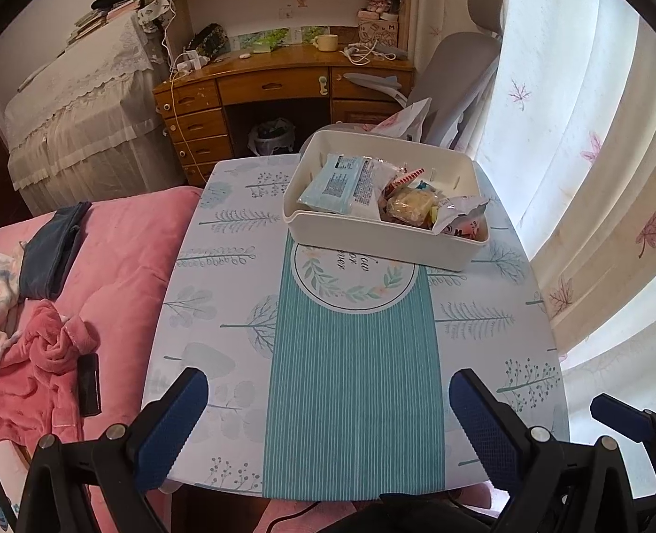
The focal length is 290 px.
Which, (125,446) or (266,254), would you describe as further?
(266,254)

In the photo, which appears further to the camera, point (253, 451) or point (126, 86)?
point (126, 86)

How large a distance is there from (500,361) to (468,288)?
12.9 centimetres

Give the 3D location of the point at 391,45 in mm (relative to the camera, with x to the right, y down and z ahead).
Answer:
(326, -1155, 1154)

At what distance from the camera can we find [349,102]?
110.9 cm

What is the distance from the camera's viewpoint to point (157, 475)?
62 millimetres

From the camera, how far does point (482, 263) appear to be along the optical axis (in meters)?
0.460

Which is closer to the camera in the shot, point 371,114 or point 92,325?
point 92,325

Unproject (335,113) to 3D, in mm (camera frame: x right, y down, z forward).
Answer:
(36, -685, 1164)

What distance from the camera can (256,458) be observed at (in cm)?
29.4

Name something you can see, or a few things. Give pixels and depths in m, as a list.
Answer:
- counter (356, 394): 0.344 m
- white bin (374, 239): 0.425 m

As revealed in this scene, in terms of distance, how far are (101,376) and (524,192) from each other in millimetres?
998

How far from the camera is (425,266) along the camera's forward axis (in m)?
0.457

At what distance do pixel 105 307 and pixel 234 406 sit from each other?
514 mm

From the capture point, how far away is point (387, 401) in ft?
1.103

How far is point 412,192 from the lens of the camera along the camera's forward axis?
1.584ft

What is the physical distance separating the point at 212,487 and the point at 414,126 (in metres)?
0.925

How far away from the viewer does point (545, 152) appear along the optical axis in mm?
383
